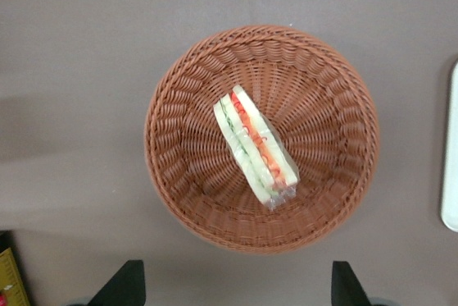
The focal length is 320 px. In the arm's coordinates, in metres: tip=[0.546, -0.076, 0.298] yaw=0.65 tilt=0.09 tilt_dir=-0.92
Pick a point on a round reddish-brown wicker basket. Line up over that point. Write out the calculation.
Round reddish-brown wicker basket: at (169, 119)
Going straight down, the gripper lands at: (252, 166)
Error right in the image: about -0.107 m
Error up in the image: about 0.044 m
Image right, in the arm's axes = (cos(yaw), sin(yaw)) = (cos(0.65), sin(0.65)) = (0.796, 0.605)
Image up, in the arm's axes = (-sin(yaw), cos(yaw)) = (-0.605, 0.796)
Move = error right * image right + error up * image up = -0.107 * (0.796, 0.605) + 0.044 * (-0.605, 0.796) = (-0.112, -0.030) m
Goal = tip + move = (0.546, -0.076) + (-0.112, -0.030) = (0.434, -0.106) m
Distance to move = sqrt((-0.112)^2 + (-0.030)^2) = 0.116 m
Lined up to begin with (within 0.02 m)? 0.116 >= 0.02, so no
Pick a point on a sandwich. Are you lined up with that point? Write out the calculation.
Sandwich: at (256, 158)
Going straight down, the gripper lands at: (252, 166)
Error right in the image: about 0.005 m
Error up in the image: about 0.008 m
Image right, in the arm's axes = (cos(yaw), sin(yaw)) = (cos(0.65), sin(0.65)) = (0.796, 0.605)
Image up, in the arm's axes = (-sin(yaw), cos(yaw)) = (-0.605, 0.796)
Move = error right * image right + error up * image up = 0.005 * (0.796, 0.605) + 0.008 * (-0.605, 0.796) = (-0.001, 0.009) m
Goal = tip + move = (0.546, -0.076) + (-0.001, 0.009) = (0.545, -0.067) m
Distance to move = sqrt((-0.001)^2 + 0.009^2) = 0.009 m
Lined up (within 0.02 m)? 0.009 < 0.02, so yes
